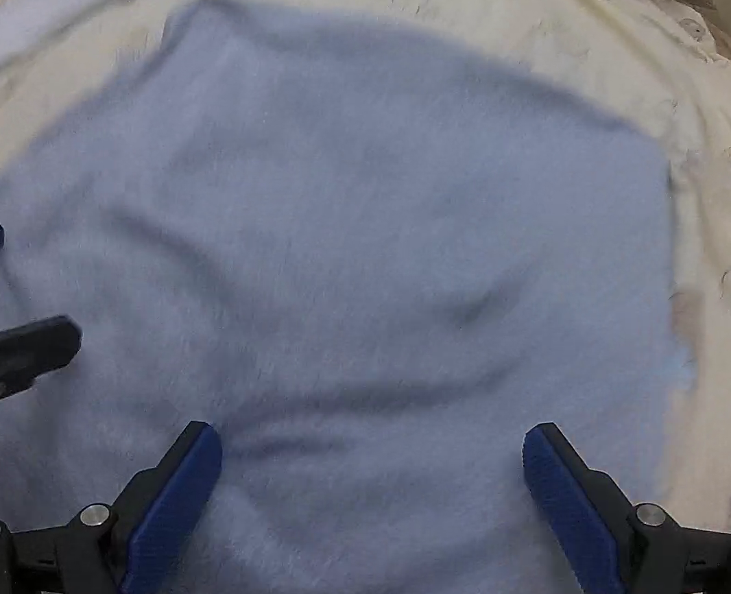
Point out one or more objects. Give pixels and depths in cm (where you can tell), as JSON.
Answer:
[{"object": "cream bedcover", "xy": [729, 195]}, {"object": "folded white cloth", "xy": [58, 12]}, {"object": "pale blue fuzzy garment", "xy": [366, 230], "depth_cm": 14.6}]

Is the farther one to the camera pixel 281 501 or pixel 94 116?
pixel 94 116

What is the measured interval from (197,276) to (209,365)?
0.108ft

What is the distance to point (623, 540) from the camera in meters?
0.060

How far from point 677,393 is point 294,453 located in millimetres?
138

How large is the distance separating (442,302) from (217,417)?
78 mm

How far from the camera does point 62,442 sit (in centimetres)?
10.7

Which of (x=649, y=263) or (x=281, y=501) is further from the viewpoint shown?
(x=649, y=263)

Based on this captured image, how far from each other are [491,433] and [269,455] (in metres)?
0.064

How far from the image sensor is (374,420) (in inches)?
4.55

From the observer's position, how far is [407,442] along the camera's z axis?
0.113 m

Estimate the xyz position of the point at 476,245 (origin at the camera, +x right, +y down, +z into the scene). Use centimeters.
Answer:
(4.0, -1.9, 14.7)

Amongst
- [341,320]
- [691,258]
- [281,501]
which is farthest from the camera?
[691,258]

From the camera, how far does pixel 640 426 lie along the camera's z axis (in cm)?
11.5

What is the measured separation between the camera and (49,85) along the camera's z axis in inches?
8.53

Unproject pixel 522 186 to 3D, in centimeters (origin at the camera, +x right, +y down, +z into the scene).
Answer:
(6.5, -4.6, 16.3)

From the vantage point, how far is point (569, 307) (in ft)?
0.453

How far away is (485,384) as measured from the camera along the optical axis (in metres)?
0.123
